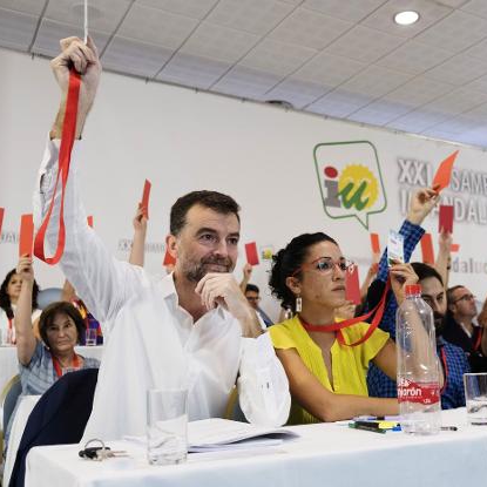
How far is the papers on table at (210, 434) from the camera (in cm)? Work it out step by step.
Edges: (135, 444), (283, 426)
True size across the line of sight ~ 24.7 cm
Size in pixels = sqrt((283 - 135)**2 + (444 - 426)**2) = 149 px
Focal length ~ 630 px
Depth = focal length * true size / size in pixels = 630 * 24.7 / 149 = 104.4 cm
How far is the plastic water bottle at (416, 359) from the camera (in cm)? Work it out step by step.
Edges: (417, 283), (421, 434)
True size across the line of sight ~ 35.1 cm
Size in pixels = sqrt((421 - 417)**2 + (434 - 283)**2) = 151 px
Depth = focal length * true size / size in pixels = 630 * 35.1 / 151 = 146.4 cm
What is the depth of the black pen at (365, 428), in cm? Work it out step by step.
Edges: (348, 425), (385, 430)
True size across the line of sight ~ 7.3 cm
Size in pixels = sqrt((385 - 348)**2 + (430 - 425)**2) = 37 px
Depth = focal length * true size / size in pixels = 630 * 7.3 / 37 = 124.3 cm
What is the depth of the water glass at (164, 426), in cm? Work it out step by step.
Edges: (167, 388), (167, 465)
True size across the line of sight ~ 11.4 cm
Size in pixels = 465 - 388 = 77 px
Depth = focal length * true size / size in pixels = 630 * 11.4 / 77 = 93.3 cm
